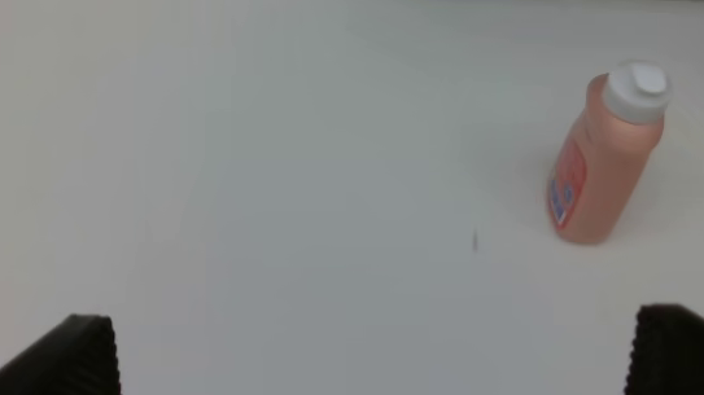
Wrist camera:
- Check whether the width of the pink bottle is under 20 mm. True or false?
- false
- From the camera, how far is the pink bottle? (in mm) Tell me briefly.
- 355 mm.
